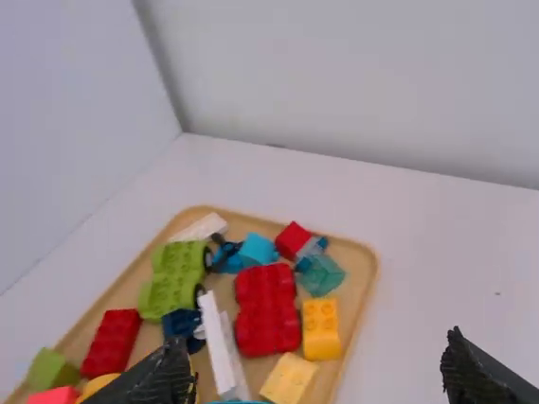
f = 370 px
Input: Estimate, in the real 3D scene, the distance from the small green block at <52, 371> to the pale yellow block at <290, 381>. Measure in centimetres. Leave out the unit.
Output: 20.6
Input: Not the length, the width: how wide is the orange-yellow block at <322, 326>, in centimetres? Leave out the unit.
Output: 3.4
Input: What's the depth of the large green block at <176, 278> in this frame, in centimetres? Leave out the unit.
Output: 38.5
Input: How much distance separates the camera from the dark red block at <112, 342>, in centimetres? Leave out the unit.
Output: 34.0
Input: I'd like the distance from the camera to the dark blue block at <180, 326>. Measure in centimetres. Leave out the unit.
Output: 33.4
